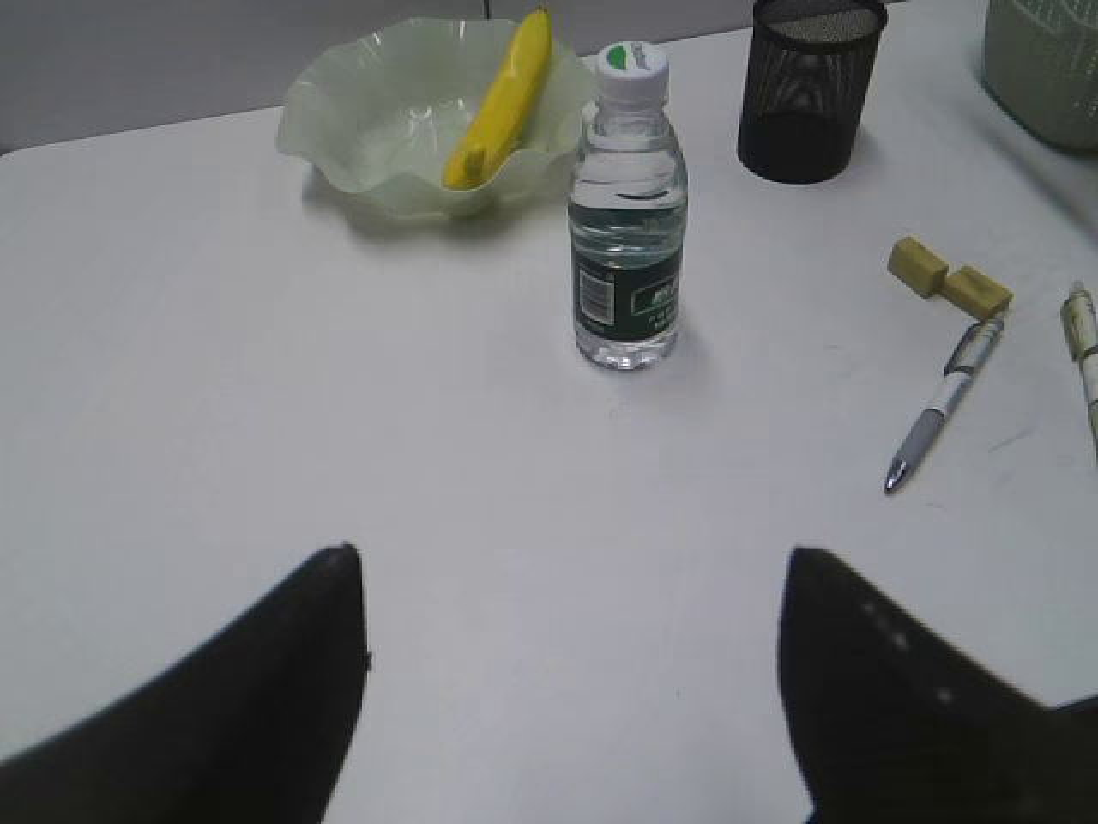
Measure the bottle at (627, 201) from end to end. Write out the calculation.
True span ≈ 17.0 cm
Opposite edges: (627, 42), (627, 369)
Span in the image = 369 − 42 = 327 px
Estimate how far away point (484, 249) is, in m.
0.542
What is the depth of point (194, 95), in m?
0.650
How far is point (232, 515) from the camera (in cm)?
41.5
